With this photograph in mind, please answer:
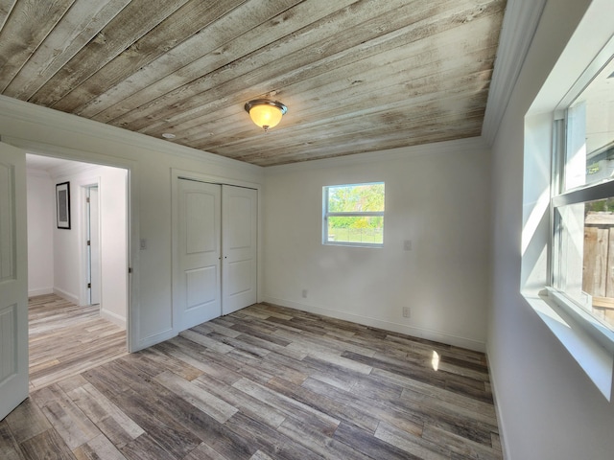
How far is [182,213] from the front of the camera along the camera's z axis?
10.7 feet

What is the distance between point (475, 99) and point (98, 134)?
3324 mm

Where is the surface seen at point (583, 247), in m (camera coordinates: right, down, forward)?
(0.99, 0.06, 0.91)

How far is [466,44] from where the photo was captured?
131cm

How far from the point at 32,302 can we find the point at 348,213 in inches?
219

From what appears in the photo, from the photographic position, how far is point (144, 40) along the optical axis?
4.33ft

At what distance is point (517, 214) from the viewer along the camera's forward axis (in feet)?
4.52

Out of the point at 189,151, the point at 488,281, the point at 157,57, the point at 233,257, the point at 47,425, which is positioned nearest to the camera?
the point at 157,57

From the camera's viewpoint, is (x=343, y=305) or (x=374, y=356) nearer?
(x=374, y=356)

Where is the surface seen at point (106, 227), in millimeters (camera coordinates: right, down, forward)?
(-2841, -34, 3590)

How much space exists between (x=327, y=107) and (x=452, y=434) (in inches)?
100.0

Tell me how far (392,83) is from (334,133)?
0.99 meters

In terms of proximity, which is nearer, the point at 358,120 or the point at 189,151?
the point at 358,120

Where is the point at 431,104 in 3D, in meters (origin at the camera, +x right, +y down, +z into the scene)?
(0.98, -0.98, 1.98)

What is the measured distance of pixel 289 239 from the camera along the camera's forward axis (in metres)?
4.17

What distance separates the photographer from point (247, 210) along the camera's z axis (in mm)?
4145

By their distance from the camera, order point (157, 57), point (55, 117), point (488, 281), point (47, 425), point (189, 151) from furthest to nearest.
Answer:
point (189, 151) → point (488, 281) → point (55, 117) → point (47, 425) → point (157, 57)

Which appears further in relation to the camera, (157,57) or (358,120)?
(358,120)

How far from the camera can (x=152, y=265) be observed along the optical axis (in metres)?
2.91

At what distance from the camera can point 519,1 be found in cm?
101

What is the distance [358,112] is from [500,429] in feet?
8.34

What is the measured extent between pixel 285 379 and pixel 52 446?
62.2 inches

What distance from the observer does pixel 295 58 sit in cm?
146
